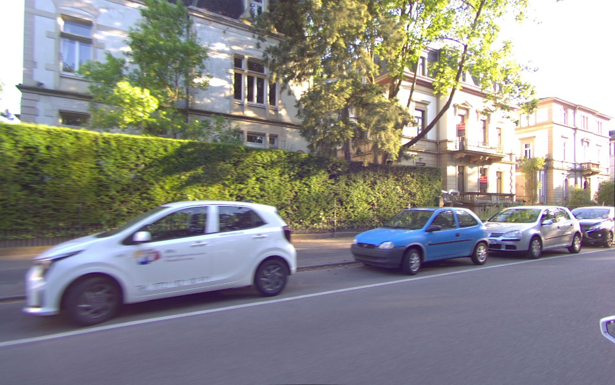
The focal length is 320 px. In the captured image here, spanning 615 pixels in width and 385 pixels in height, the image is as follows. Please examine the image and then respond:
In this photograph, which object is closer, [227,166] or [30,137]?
[30,137]

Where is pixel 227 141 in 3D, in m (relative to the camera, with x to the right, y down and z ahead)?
(-2.77, -1.71, 10.67)

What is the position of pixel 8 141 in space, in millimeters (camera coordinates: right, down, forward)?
(-7615, -1309, 7979)

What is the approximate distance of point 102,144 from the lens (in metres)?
8.93

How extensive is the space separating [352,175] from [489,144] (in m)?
19.9

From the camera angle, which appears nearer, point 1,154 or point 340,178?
point 1,154

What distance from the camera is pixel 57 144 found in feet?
27.6

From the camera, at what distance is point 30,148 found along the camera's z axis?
8327 millimetres

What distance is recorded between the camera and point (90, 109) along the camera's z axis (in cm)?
1371

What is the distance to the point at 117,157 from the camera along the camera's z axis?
9.10 m

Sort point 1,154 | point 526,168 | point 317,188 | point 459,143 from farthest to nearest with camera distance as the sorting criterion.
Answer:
point 526,168 > point 459,143 > point 317,188 > point 1,154

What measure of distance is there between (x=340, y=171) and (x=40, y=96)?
496 inches

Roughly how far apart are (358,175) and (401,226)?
22.8 feet

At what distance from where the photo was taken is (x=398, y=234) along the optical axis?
6626 millimetres

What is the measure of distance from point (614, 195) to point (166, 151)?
1485 inches

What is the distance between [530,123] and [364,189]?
3292cm

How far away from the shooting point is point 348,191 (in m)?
13.4

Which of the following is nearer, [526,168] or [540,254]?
[540,254]

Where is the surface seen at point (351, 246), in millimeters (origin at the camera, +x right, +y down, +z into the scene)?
(966, 1141, 7247)

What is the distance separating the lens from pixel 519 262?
708 cm

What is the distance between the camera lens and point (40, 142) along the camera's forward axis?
825cm

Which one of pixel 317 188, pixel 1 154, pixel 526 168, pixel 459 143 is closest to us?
pixel 1 154

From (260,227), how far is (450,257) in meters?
5.30
